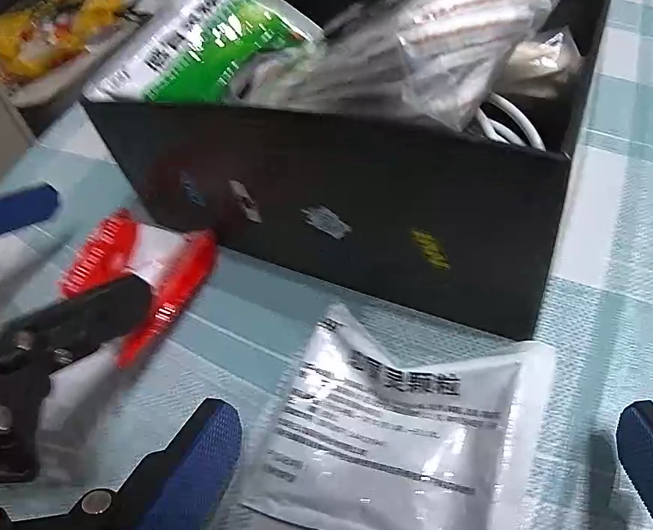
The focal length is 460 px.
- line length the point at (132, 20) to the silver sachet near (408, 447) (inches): 41
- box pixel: (346, 215)
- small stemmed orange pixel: Not in the image.
